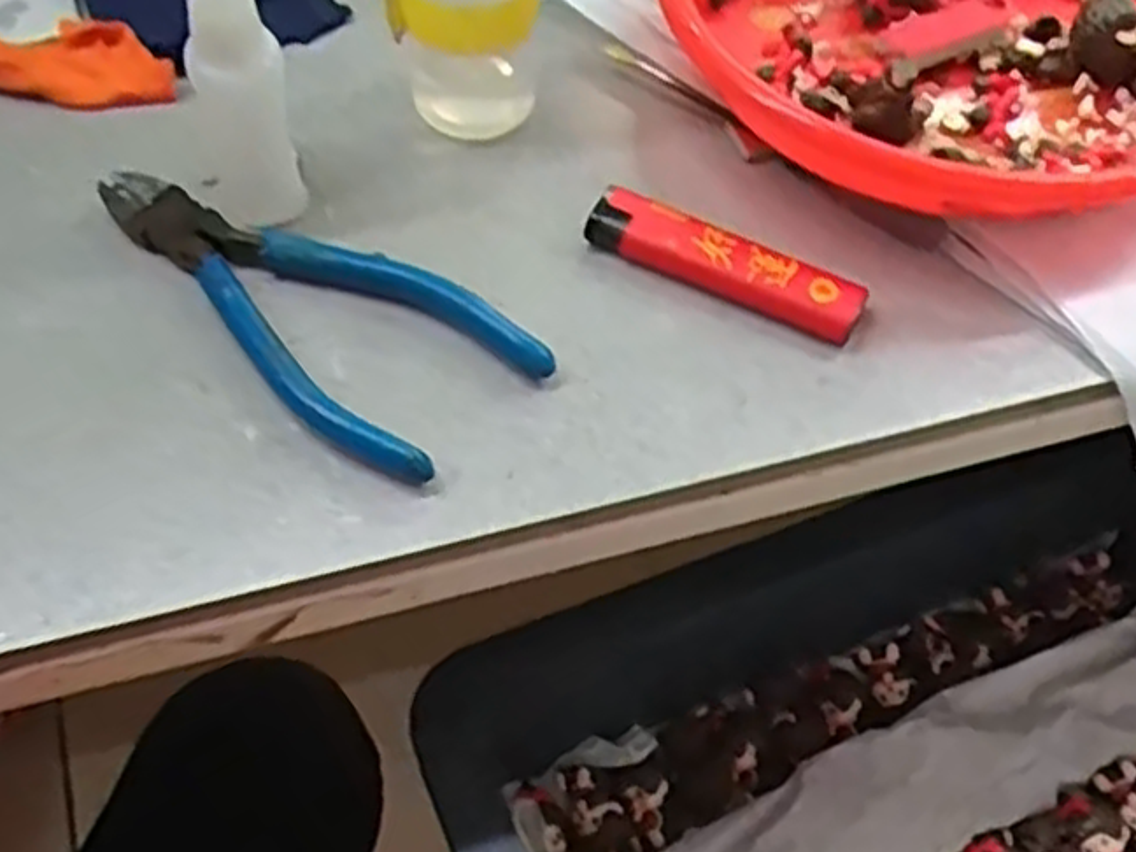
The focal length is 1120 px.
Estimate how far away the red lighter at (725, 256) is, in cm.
30.6
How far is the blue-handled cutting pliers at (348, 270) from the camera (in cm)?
29.1
